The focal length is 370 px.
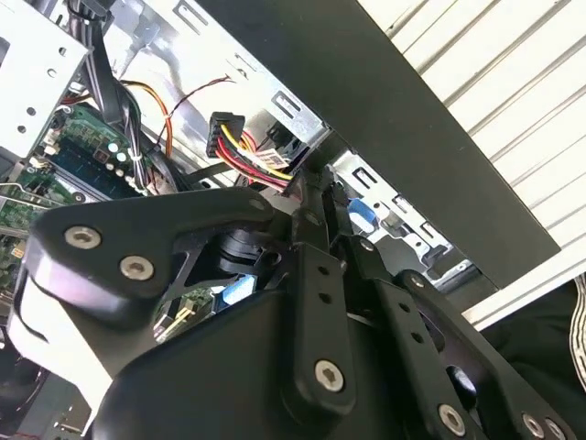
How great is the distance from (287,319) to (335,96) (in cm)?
9.1

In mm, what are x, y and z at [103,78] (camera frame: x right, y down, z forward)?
(-91, -68, 174)

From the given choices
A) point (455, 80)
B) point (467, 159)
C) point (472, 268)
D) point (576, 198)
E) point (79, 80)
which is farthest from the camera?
point (576, 198)

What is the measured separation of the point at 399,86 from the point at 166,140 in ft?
0.692

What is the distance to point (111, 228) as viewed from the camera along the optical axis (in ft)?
0.245

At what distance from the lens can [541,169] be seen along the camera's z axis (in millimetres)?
352

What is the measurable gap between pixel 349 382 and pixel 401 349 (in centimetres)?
2.0

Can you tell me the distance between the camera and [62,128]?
298 millimetres

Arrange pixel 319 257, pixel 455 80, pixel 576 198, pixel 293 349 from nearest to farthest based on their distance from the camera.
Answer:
1. pixel 293 349
2. pixel 319 257
3. pixel 455 80
4. pixel 576 198

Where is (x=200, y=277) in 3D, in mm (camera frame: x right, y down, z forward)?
(-26, 17, 105)

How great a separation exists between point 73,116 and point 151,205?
263 mm

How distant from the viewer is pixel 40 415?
1.093ft

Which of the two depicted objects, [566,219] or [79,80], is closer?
[79,80]

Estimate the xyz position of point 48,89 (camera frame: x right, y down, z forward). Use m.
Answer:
(-0.096, -0.051, 0.142)

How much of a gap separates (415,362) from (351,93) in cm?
9.7

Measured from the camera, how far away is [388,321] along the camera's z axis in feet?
0.286

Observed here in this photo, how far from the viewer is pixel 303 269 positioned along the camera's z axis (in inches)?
3.42

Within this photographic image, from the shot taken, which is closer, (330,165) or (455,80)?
(330,165)

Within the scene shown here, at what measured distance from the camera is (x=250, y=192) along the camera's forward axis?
11.4 centimetres

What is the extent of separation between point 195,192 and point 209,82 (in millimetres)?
226

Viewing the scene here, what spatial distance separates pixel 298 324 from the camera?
0.232 ft

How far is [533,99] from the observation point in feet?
1.035

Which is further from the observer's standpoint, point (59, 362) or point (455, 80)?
point (455, 80)
